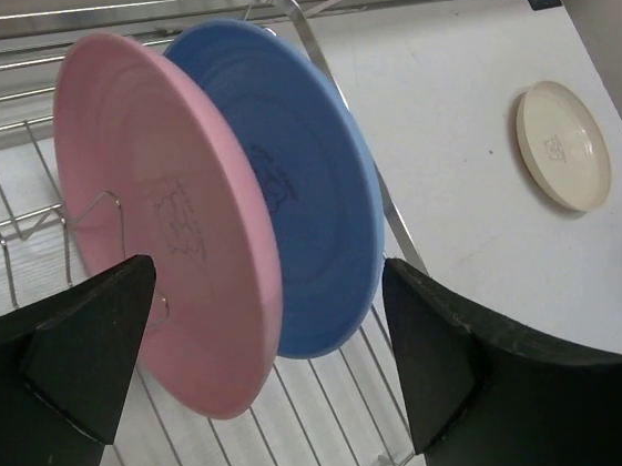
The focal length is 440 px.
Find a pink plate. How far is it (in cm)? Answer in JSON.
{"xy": [142, 137], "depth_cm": 20.5}
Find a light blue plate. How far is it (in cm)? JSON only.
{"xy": [295, 128], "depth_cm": 22.1}
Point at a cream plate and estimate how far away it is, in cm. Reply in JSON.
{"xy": [561, 142], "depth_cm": 64.8}
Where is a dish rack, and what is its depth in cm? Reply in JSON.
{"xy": [327, 418], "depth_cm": 37.0}
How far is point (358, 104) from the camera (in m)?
0.478
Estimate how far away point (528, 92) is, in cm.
60.3
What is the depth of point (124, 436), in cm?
29.7
